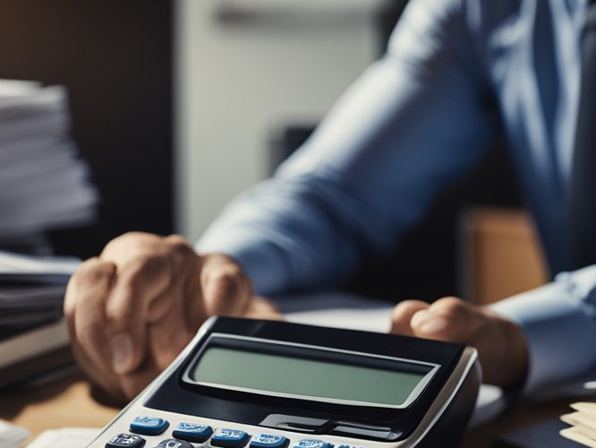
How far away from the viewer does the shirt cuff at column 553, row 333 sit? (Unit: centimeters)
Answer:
97.9 centimetres.
